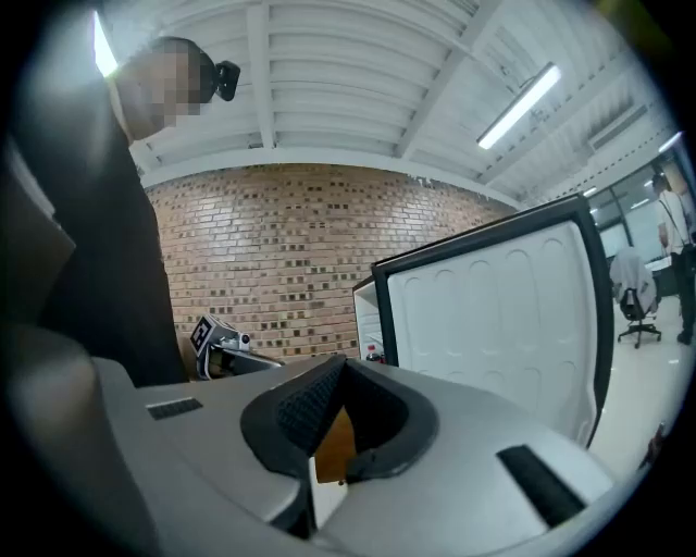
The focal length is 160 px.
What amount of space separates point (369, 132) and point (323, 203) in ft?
3.60

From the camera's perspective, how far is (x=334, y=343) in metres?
1.11

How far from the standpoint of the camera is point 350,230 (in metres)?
1.32

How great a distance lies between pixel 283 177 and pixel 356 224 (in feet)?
2.59

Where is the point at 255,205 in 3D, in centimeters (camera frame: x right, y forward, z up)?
(-74.4, 119.7, 56.4)

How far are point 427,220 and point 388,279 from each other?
150.4 cm

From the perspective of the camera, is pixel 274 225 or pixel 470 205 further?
pixel 470 205

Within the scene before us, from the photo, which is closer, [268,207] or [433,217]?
[268,207]

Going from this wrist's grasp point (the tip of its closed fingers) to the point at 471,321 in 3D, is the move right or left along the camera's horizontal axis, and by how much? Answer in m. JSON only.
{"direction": "right", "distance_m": 0.211}

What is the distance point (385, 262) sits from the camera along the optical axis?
344mm

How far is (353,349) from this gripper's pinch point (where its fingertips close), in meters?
1.13

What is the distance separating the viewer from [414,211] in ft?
4.93

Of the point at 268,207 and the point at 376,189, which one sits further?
the point at 376,189

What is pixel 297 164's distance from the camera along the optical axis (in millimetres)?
1356

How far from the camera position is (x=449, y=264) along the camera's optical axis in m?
0.26

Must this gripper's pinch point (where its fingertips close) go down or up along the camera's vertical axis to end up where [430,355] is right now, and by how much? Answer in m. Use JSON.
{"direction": "down", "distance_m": 0.098}

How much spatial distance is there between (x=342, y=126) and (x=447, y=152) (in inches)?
57.71

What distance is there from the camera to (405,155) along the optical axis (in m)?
1.64

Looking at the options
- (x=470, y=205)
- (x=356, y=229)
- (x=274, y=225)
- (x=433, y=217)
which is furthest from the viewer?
(x=470, y=205)

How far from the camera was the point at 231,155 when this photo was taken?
4.092 feet

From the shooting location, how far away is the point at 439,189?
168.0cm

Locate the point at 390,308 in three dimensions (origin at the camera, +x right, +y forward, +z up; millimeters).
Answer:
(95, 329, -73)

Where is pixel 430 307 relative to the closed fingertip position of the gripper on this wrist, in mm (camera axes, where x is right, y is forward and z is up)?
(161, 168, -9)

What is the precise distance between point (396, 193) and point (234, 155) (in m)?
1.70

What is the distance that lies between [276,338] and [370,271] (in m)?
0.85

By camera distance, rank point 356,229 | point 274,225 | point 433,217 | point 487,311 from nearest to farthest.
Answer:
point 487,311, point 274,225, point 356,229, point 433,217

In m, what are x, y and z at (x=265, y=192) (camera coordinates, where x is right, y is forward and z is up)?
(-0.679, 1.240, 0.697)
